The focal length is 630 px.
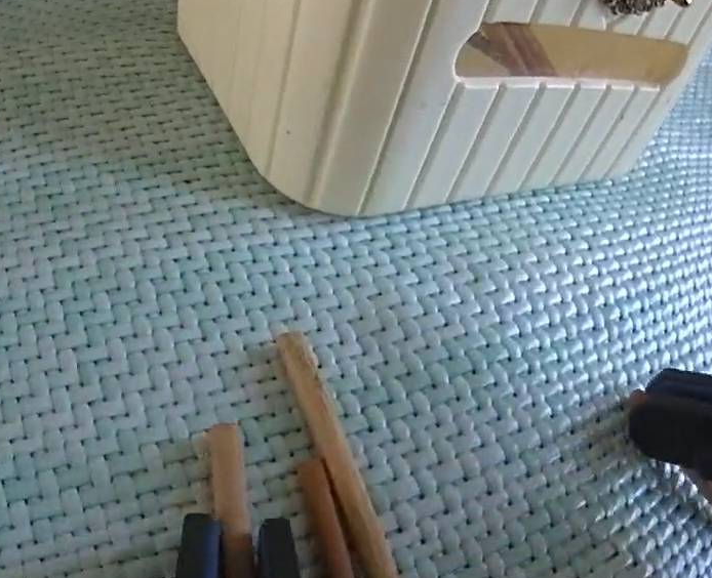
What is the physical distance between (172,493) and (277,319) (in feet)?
0.166

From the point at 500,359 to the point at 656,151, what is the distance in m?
0.159

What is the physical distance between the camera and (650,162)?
0.252 meters

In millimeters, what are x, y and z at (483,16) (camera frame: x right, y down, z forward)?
(31, -62, 134)

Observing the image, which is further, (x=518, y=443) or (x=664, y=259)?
(x=664, y=259)

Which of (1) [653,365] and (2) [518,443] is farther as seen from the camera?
(1) [653,365]

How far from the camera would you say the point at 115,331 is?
14.1 centimetres

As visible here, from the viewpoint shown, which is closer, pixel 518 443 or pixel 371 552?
pixel 371 552

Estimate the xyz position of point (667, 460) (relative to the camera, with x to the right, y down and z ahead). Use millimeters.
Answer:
(84, 41, 149)

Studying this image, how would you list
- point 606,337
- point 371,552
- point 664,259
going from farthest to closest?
point 664,259
point 606,337
point 371,552

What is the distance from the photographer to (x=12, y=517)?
0.109 meters

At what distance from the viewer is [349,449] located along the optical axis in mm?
136

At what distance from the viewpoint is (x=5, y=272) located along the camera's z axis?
5.62 inches

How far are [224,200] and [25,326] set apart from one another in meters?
0.065

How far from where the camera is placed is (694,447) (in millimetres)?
141

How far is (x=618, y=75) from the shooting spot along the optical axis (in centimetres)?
17.2

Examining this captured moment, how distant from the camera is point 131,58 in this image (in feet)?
0.673

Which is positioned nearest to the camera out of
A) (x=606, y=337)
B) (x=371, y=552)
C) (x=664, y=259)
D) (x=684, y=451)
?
(x=371, y=552)

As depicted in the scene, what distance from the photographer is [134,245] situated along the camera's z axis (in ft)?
0.512

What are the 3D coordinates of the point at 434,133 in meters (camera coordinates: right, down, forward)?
(0.021, -0.040, 0.161)

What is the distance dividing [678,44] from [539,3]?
0.069 metres

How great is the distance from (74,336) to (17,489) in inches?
1.54
